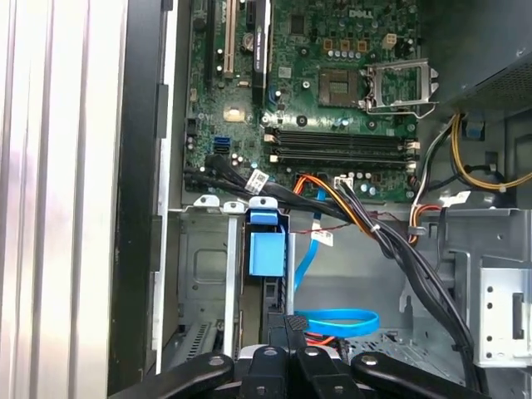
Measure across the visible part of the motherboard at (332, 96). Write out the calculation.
Real span ≈ 23.1 cm
Edges: (190, 89), (415, 101)
Span in the image = √((415 − 190)² + (101 − 89)²) = 225 px
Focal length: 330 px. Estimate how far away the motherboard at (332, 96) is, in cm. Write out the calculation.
Depth = focal length × real span / span in the image = 330 × 23.1 / 225 = 33.9 cm
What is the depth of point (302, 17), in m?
0.350
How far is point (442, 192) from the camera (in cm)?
35.9
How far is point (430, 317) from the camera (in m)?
0.320
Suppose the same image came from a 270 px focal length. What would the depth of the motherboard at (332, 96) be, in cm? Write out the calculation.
Depth = focal length × real span / span in the image = 270 × 23.1 / 225 = 27.7 cm
